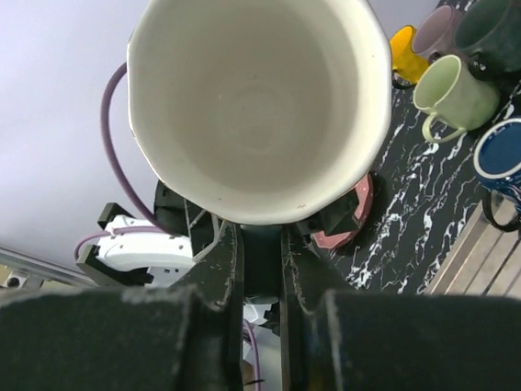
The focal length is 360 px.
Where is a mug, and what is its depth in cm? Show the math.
Pixel: (458, 100)
Edges: (423, 135), (473, 77)
Span in the image = sqrt((473 - 423)^2 + (135 - 77)^2) = 77 px
Actual span ≈ 10.1 cm
Distance = focal length * actual span / span in the image = 360 * 10.1 / 77 = 47.2 cm
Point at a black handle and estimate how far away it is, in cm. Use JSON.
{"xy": [517, 223], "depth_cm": 41.2}
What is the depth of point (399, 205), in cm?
62.3
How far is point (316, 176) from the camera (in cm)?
11.3
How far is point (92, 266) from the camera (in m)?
0.454
